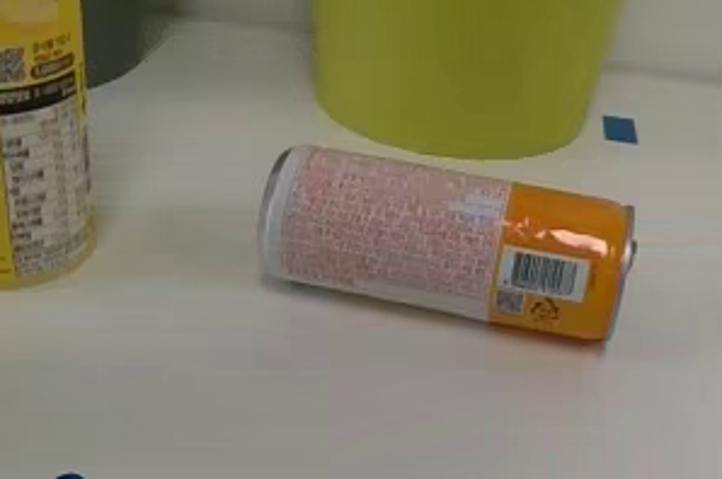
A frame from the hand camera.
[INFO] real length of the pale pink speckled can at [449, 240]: 132 mm
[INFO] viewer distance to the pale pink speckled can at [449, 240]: 336 mm
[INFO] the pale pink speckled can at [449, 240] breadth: 53 mm
